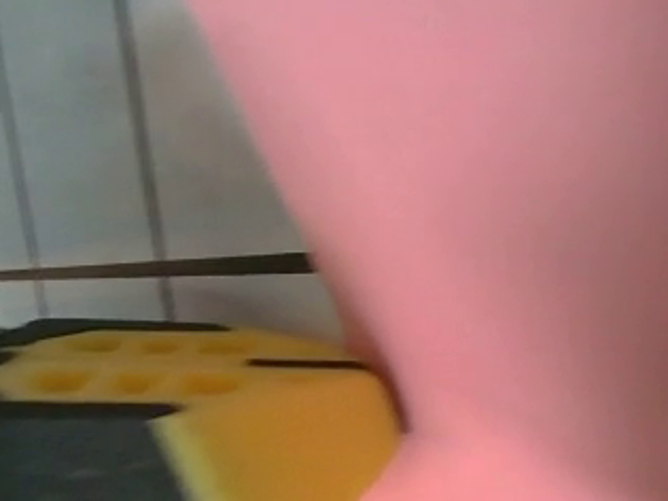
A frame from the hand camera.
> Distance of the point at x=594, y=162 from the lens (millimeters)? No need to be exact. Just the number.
106
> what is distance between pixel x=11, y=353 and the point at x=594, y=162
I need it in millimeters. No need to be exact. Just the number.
103
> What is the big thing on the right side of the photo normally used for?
Its use can't be told, because only a plain, smooth surface is visible up close.
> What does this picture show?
A large, smooth pink surface fills the right side, with a yellow piece with holes and some black parts at the lower left and a pale surface crossed by dark lines behind.
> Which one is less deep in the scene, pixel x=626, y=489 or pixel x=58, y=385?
pixel x=626, y=489
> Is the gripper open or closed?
Can't tell from this view
